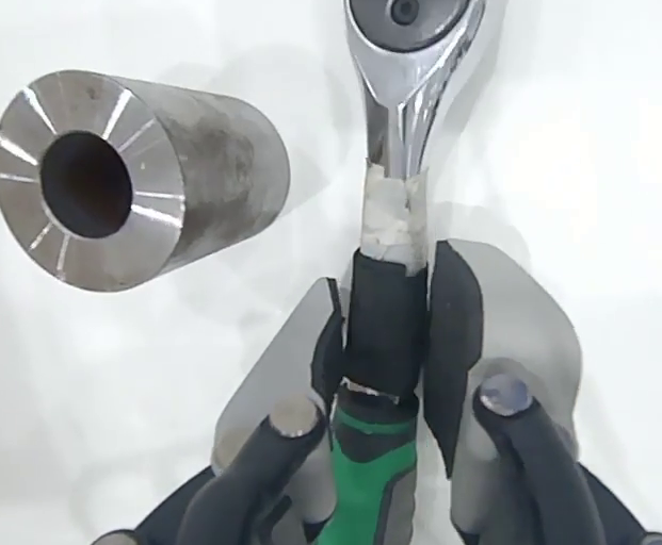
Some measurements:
As for pixel x=155, y=448 and pixel x=394, y=329, the farther away is pixel x=155, y=448.
Looking through the camera, pixel x=397, y=401 is about 117 mm away.
Comparing pixel x=197, y=50 and pixel x=196, y=505, the more distant object is pixel x=197, y=50.
